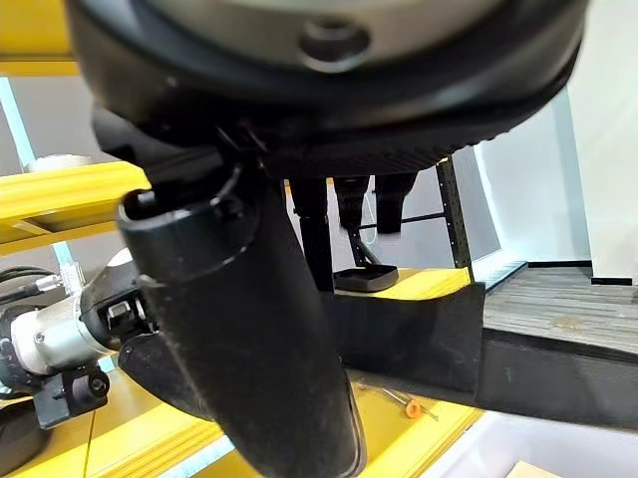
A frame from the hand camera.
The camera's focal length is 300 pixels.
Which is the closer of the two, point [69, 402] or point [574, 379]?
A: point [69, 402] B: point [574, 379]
B

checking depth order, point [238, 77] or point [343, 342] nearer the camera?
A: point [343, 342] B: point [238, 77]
B

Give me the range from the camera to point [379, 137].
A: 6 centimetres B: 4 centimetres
A

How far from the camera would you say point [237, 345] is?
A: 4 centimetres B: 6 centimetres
B

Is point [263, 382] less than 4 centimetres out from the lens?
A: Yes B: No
B

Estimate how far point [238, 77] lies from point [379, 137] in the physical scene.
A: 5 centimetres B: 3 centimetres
B

